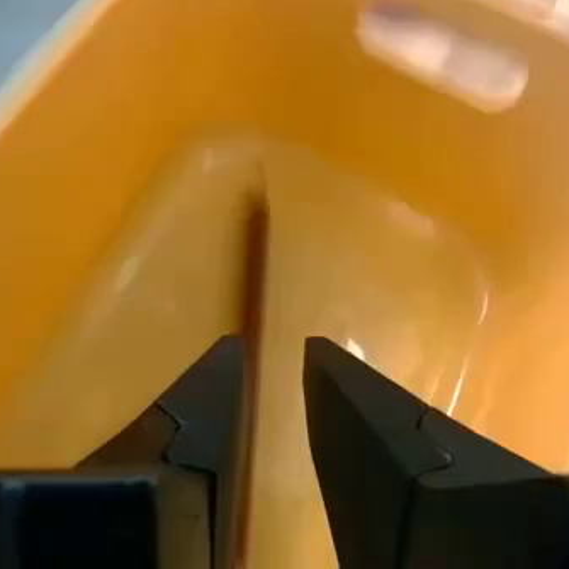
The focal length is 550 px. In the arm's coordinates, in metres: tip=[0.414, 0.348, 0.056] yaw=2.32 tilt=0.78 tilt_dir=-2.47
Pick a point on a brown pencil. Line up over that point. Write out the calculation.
Brown pencil: at (253, 298)
Spot straight below the gripper: (252, 413)
Offset right in the image ≈ 0.000 m
Offset up in the image ≈ 0.035 m
Image right, in the arm's axes = (cos(yaw), sin(yaw)) = (cos(2.32), sin(2.32)) = (-0.681, 0.732)
Image up, in the arm's axes = (-sin(yaw), cos(yaw)) = (-0.732, -0.681)
Move = offset right * image right + offset up * image up = 0.000 * (-0.681, 0.732) + 0.035 * (-0.732, -0.681) = (-0.026, -0.024) m
New position = tip + move = (0.414, 0.348) + (-0.026, -0.024) = (0.388, 0.324) m
Length of the move = sqrt((-0.026)^2 + (-0.024)^2) = 0.035 m
Lined up before the move (within 0.02 m)? 0.035 >= 0.02, so no
